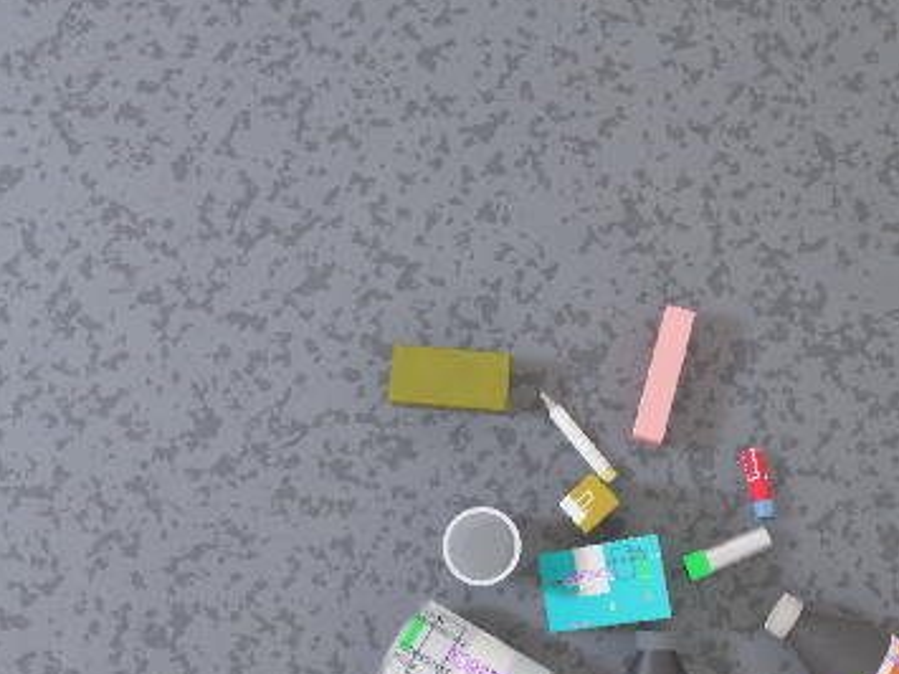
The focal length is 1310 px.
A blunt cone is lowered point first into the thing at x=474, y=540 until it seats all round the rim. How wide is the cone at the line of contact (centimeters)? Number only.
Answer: 5
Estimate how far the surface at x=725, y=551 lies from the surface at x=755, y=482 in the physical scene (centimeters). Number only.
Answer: 6
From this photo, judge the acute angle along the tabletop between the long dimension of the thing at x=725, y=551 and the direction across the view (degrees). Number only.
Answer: 21
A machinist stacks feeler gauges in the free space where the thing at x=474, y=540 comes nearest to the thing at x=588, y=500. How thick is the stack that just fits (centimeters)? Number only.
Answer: 3
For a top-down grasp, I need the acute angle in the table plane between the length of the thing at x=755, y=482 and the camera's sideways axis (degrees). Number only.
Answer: 80
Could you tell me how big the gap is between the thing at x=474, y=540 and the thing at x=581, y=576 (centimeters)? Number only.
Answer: 2
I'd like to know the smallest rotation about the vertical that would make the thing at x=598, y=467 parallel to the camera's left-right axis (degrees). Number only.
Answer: 51
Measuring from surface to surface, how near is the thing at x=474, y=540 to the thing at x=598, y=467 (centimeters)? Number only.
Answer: 7
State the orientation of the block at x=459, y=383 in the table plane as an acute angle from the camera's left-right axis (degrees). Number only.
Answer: 6
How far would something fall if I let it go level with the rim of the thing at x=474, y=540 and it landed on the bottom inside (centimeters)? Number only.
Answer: 6
